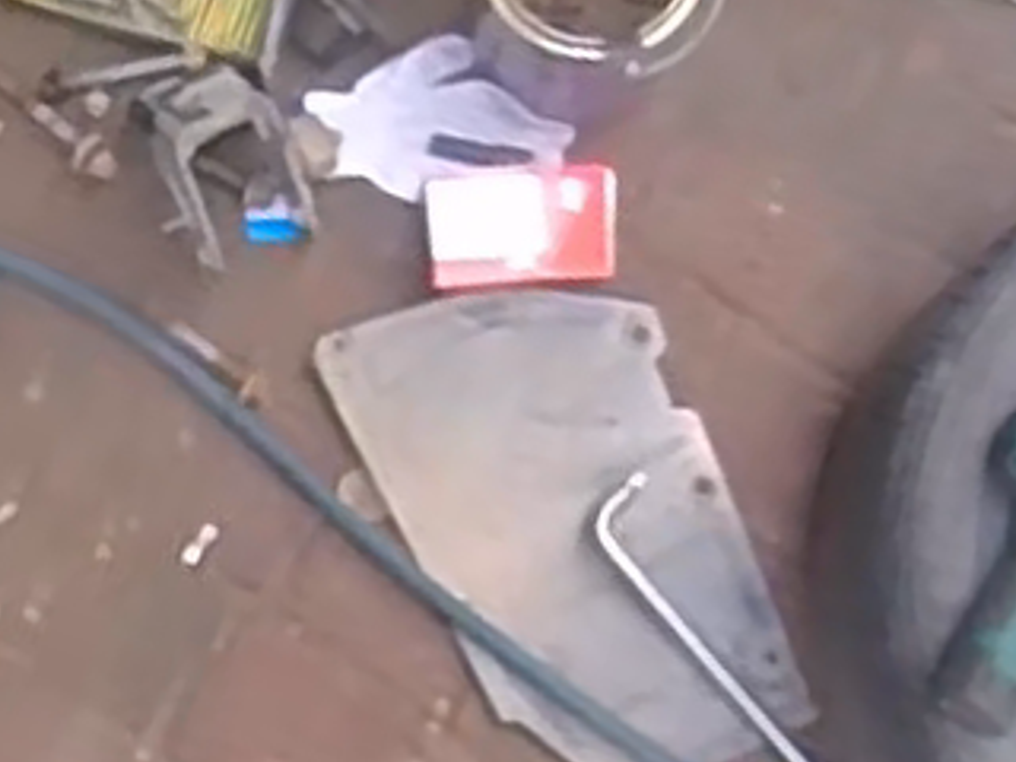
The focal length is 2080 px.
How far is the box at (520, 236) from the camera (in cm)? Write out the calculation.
Edges: (425, 234), (618, 221)
Actual size ~ 13.2 cm
Size in pixels = sqrt((618 - 425)**2 + (234 - 221)**2) = 193 px
Depth = focal length * actual size / size in pixels = 2080 * 13.2 / 193 = 142.3 cm
